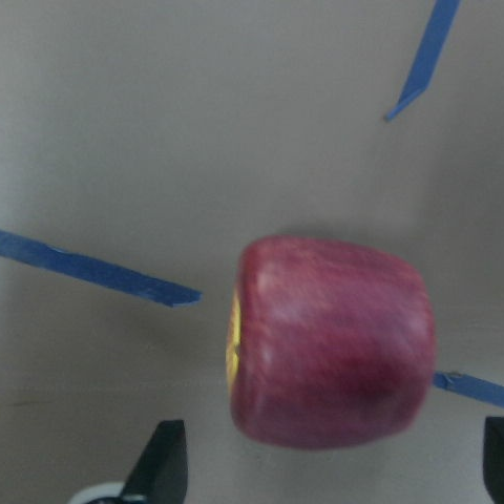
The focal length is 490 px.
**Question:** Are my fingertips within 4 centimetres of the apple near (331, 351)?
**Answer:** yes

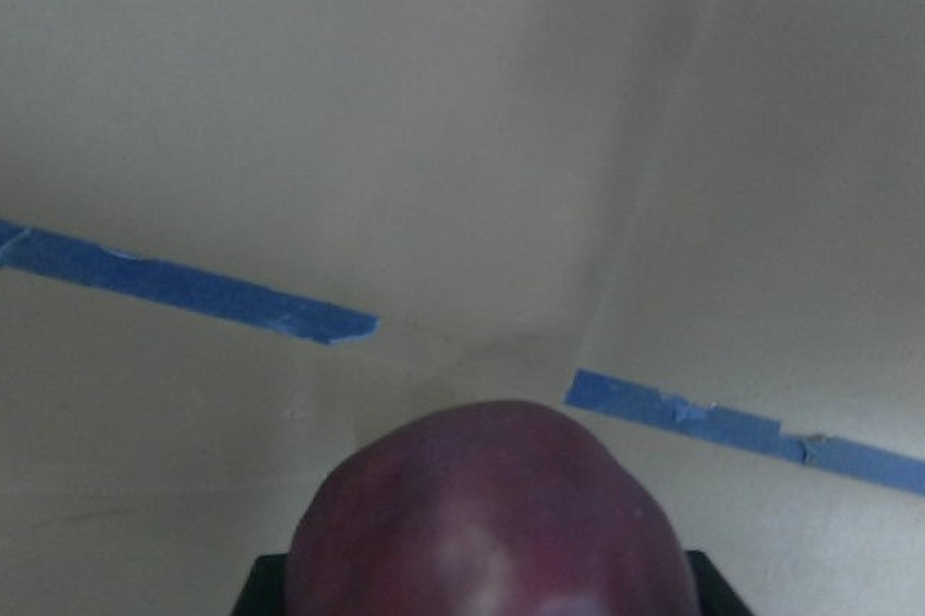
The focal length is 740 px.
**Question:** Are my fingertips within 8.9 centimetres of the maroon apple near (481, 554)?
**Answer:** yes

